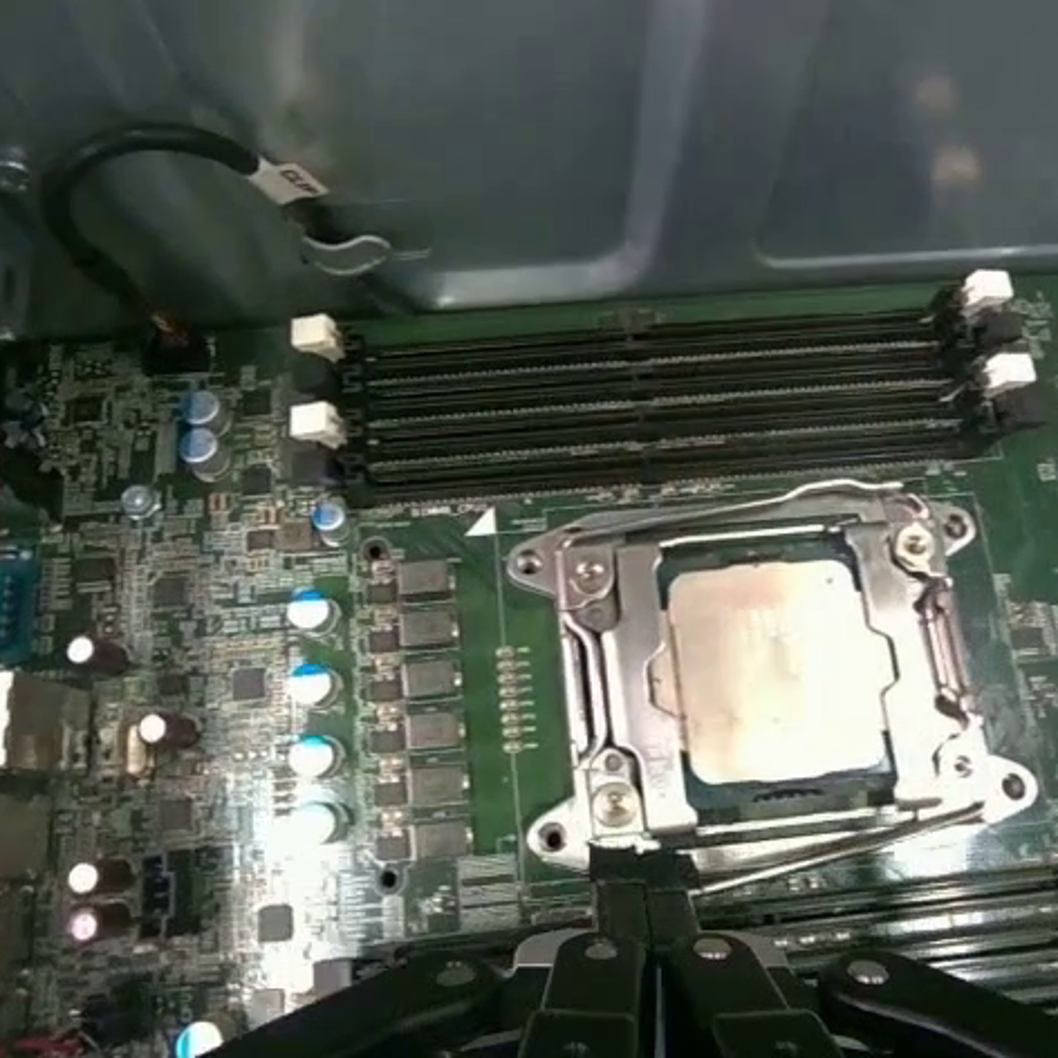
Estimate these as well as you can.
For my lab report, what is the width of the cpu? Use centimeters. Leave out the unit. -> 4.5
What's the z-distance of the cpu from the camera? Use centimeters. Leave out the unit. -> 17.9
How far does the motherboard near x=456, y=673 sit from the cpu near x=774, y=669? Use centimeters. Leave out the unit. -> 6.5
